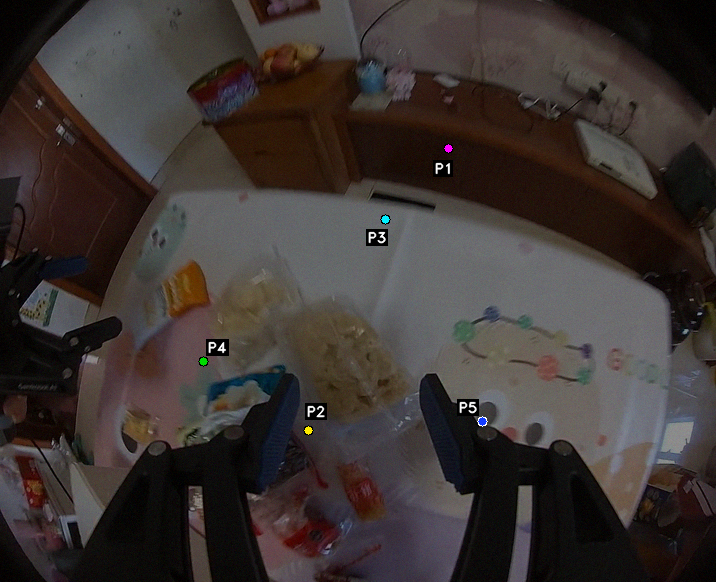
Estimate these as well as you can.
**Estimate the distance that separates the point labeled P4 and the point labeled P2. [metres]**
~0.122 meters

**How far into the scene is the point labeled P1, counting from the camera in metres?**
~0.733 meters

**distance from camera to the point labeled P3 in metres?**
~0.228 meters

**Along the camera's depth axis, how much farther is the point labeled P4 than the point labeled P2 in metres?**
~0.041 meters

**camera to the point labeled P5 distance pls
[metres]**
~0.168 meters

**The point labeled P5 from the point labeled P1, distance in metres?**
~0.840 meters

